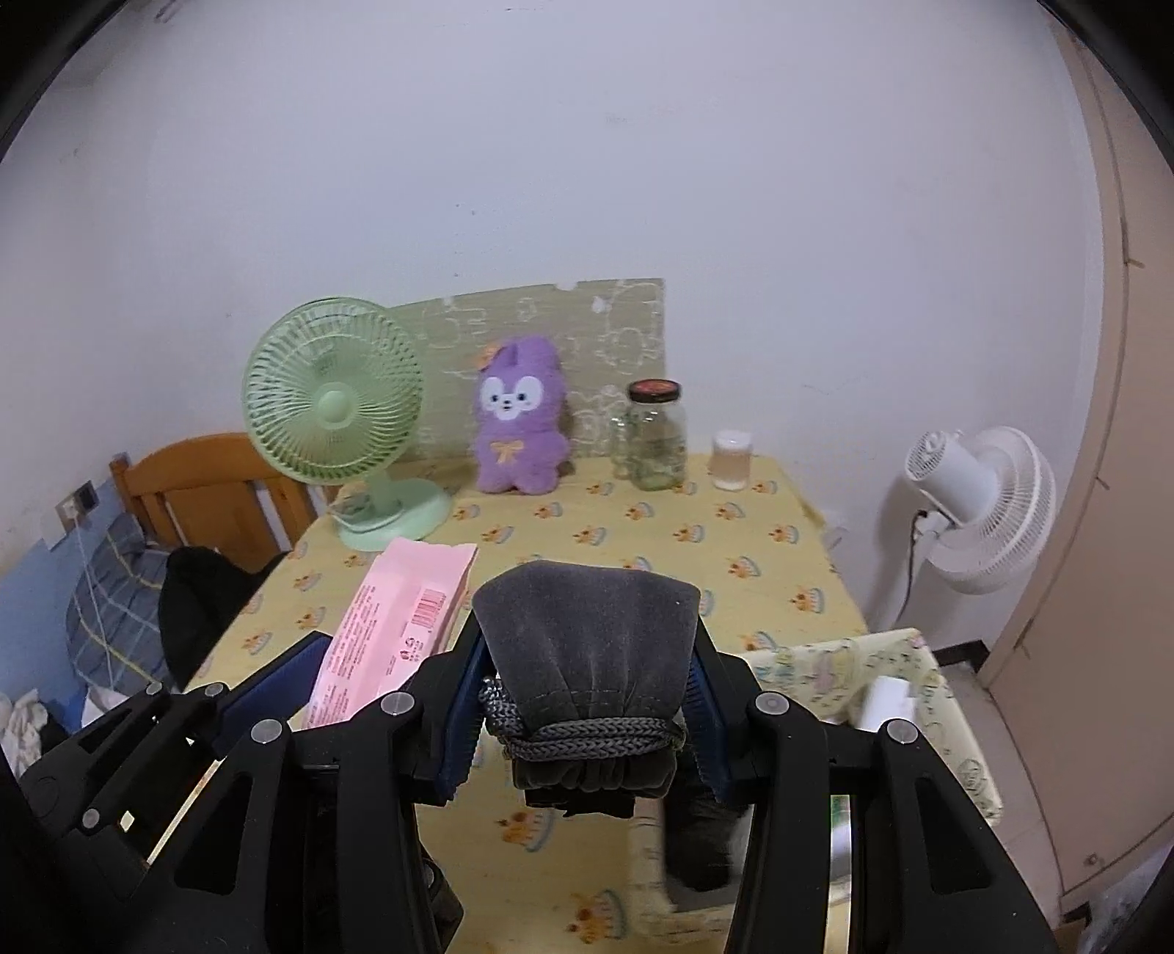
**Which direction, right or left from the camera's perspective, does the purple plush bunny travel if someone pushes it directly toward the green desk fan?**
left

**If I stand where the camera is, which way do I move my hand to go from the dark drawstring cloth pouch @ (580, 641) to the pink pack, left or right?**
left

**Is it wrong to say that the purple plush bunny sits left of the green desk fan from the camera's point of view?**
yes

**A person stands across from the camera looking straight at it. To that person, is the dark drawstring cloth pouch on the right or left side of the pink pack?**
left

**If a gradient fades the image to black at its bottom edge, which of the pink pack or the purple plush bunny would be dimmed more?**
the pink pack

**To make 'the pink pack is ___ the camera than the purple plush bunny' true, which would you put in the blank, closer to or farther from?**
closer to

